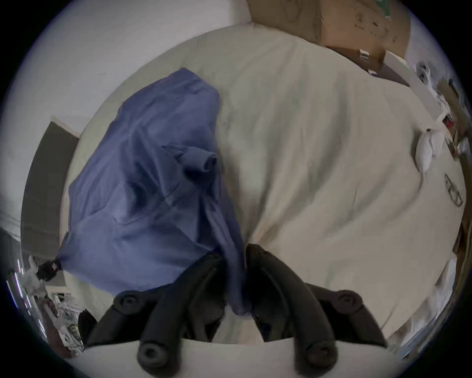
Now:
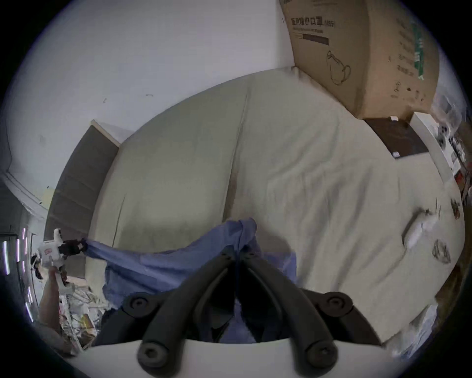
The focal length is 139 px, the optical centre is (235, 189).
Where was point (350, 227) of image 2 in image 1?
[339, 131]
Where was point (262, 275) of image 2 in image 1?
on the gripper
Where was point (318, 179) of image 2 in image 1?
[272, 83]
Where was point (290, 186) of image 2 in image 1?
[233, 94]
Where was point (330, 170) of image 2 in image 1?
[289, 74]
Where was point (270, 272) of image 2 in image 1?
on the gripper
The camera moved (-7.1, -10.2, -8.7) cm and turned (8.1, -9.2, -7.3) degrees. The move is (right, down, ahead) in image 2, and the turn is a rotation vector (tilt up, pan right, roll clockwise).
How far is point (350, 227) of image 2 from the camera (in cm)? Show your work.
In image 1: (339, 131)
Lens distortion: too large to triangulate
Depth by eye ≈ 19.2 cm
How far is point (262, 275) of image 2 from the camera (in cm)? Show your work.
In image 1: it moves with the camera, so can't triangulate
Depth by eye ≈ 6.5 cm
